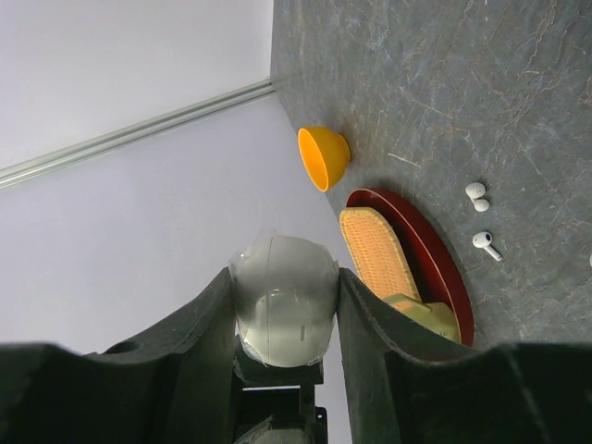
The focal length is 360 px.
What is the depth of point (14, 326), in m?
0.77
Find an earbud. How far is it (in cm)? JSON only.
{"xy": [475, 190], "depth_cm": 33.3}
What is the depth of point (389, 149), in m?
0.47
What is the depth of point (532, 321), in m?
0.34
